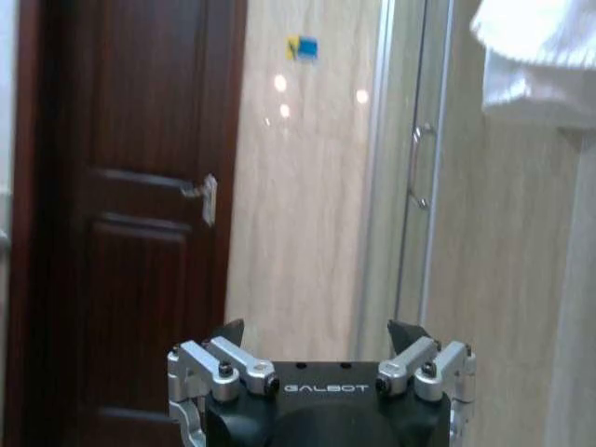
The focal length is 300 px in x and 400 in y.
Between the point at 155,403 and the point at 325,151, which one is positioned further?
the point at 155,403

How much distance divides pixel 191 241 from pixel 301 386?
1242mm

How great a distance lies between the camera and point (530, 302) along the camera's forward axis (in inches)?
50.39

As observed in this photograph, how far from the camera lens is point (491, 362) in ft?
4.216

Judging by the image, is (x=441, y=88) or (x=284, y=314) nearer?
(x=441, y=88)

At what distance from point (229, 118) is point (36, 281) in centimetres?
90.9

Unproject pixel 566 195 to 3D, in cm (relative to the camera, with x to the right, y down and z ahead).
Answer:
(111.3, -10.4, 126.2)

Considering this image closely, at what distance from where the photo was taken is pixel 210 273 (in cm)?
129.3

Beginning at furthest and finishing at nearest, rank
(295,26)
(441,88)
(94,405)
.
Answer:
(94,405)
(295,26)
(441,88)

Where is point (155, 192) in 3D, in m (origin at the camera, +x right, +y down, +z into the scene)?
(-0.614, -0.113, 1.268)

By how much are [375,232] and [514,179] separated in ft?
1.999

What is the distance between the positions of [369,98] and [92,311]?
4.366 feet

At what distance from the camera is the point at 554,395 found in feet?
4.244

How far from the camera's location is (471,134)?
48.42 inches

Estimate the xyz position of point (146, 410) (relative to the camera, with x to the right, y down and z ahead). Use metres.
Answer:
(-0.677, 0.598, 1.316)

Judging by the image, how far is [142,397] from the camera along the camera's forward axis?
4.311 feet

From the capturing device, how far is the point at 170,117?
1.256 meters

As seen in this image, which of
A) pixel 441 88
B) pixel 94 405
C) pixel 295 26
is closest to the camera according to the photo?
pixel 441 88

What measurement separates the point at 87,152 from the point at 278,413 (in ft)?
4.771

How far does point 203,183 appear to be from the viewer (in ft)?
4.185

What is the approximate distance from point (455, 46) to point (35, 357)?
1.929 meters

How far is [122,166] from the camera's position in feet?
4.122
